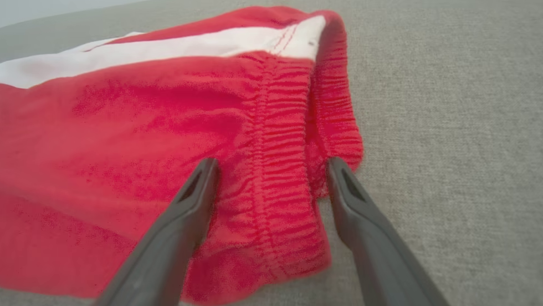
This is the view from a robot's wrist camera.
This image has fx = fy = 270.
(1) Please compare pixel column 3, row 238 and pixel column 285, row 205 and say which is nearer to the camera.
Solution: Pixel column 285, row 205.
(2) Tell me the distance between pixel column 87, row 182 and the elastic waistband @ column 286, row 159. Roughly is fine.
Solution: Around 9 centimeters.
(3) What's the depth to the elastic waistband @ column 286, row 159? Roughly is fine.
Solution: Around 9 centimeters.
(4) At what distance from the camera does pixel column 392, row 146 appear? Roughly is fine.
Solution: Around 12 centimeters.
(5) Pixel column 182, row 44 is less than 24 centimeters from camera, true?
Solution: Yes.
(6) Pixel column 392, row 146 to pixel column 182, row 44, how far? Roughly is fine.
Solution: Around 11 centimeters.
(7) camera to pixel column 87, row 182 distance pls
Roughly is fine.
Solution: Around 12 centimeters.
